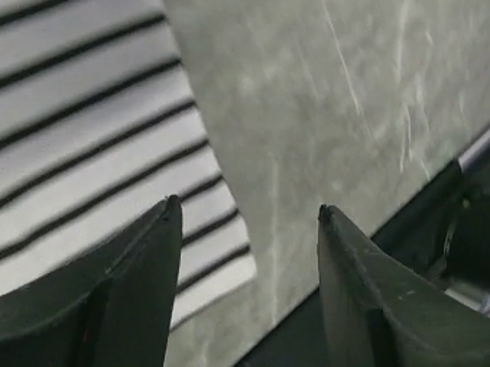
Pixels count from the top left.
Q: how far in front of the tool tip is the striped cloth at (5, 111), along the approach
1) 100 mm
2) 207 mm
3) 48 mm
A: 3) 48 mm
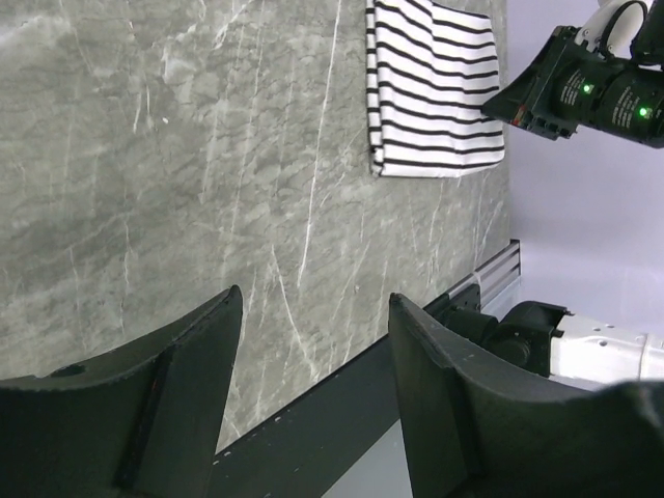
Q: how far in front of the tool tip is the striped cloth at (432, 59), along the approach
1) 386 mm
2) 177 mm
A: 1) 386 mm
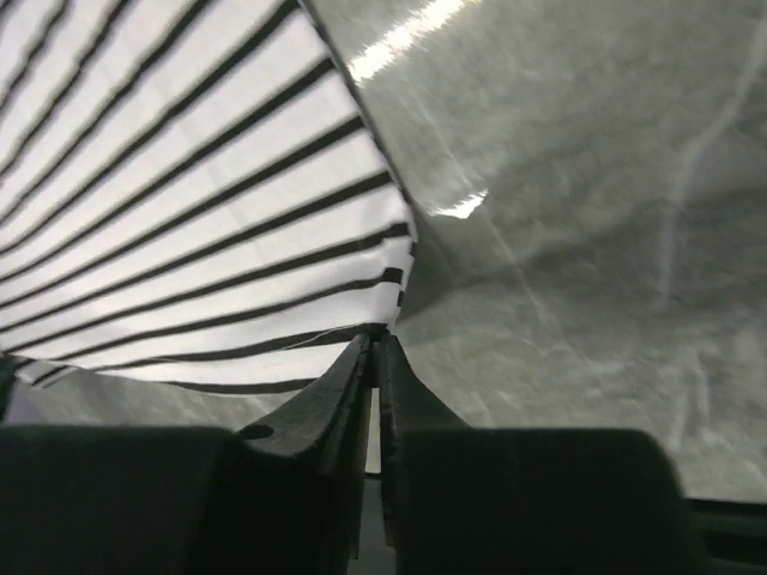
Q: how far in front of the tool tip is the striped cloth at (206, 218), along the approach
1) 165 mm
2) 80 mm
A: 2) 80 mm
